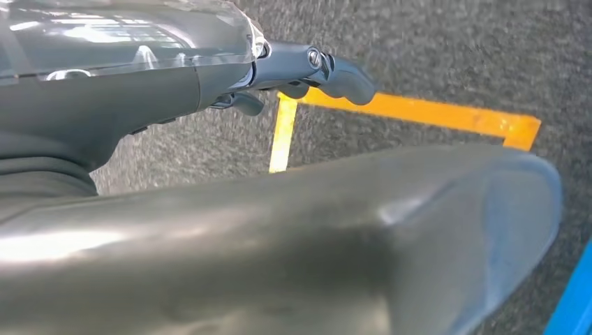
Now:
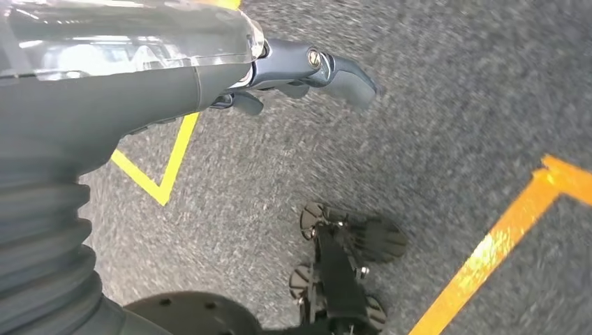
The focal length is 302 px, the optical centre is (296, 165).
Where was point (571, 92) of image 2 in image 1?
[422, 31]
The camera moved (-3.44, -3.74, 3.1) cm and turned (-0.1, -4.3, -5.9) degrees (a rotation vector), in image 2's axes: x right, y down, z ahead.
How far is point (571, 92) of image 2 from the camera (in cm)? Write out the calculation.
Match in image 1: (422, 31)
Lens distortion: small
Corrected for the turn = (422, 31) rotated by (0.1, 4.3, 5.9) degrees = (463, 41)
Parallax in x = 463 - 571 = -108 px
Pixels from centre = 463 - 296 = 167 px
Depth = (focal length · move right - pixels from centre · move ahead) / parallax = (302 · (-3.44) - 167 · 3.1) / (-108) = (-1038.88 - 517.7) / (-108) = -1556.58 / (-108) = 14.4 cm
